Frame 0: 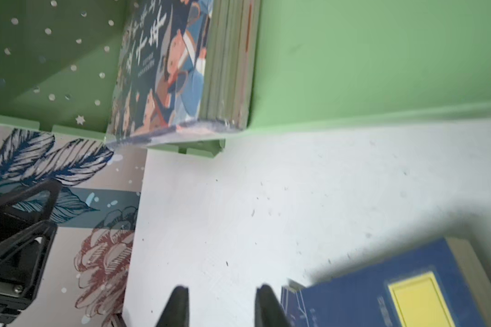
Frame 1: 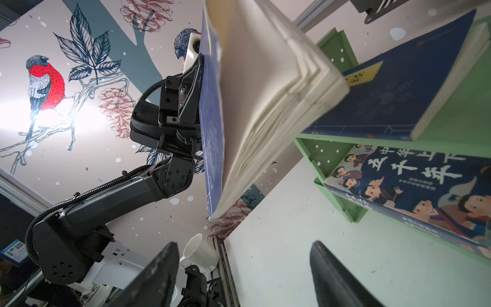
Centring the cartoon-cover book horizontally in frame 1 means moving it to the left.
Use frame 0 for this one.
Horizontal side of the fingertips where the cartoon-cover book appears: left
